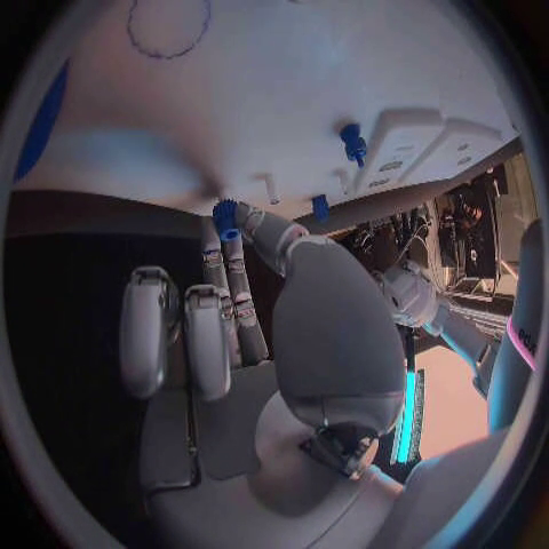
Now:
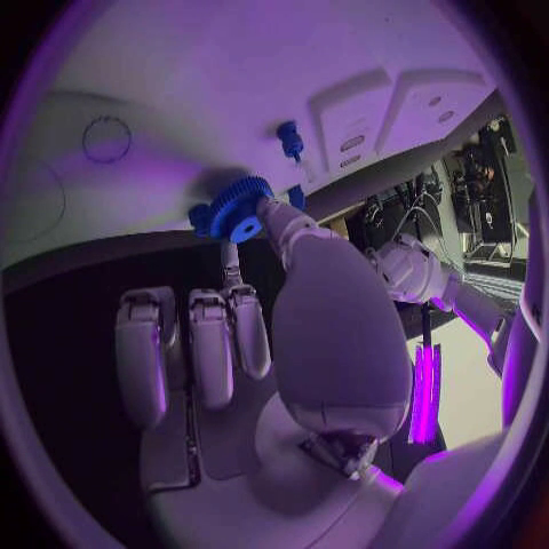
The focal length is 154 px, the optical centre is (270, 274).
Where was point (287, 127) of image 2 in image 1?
[354, 131]
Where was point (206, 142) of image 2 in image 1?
[280, 106]
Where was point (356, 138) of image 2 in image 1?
[395, 163]
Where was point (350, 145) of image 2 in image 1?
[388, 168]
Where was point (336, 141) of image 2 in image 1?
[382, 160]
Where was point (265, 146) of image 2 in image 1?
[324, 142]
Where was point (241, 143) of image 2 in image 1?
[309, 127]
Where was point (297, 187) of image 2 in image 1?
[323, 196]
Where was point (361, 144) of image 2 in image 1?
[395, 169]
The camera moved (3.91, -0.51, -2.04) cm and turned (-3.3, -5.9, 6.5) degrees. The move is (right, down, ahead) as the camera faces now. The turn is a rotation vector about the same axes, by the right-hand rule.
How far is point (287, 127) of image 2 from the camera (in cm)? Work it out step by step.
Match in image 1: (354, 131)
Lens distortion: too large to triangulate
Depth ≈ 8.1 cm
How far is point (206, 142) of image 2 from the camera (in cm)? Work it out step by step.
Match in image 1: (280, 106)
Lens distortion: too large to triangulate
Depth ≈ 7.1 cm
